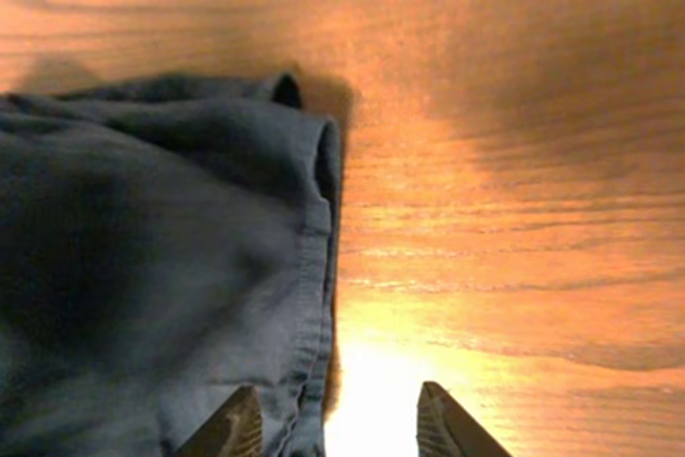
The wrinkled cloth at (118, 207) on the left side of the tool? Yep.
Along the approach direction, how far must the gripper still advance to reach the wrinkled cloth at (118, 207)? 0.178 meters.
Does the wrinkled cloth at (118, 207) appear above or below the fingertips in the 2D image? Above.
